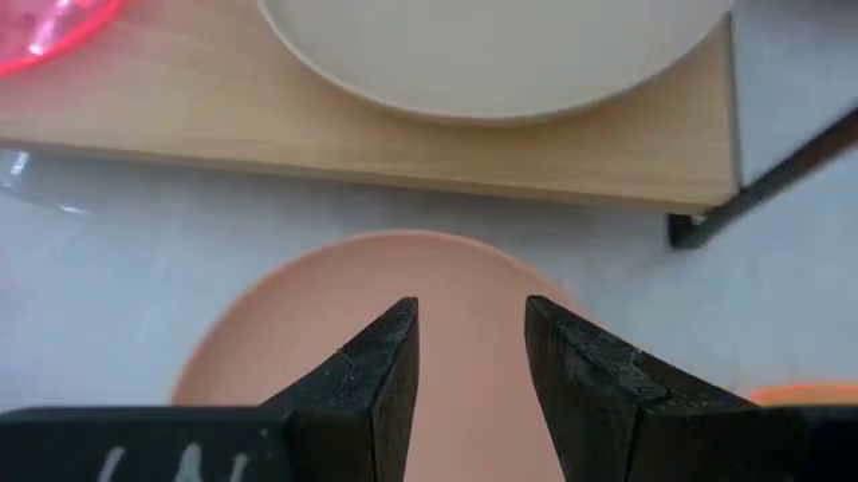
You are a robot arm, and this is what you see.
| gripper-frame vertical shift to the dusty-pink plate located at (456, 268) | 2.3 centimetres down |
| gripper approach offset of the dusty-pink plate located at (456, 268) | 8.8 centimetres |
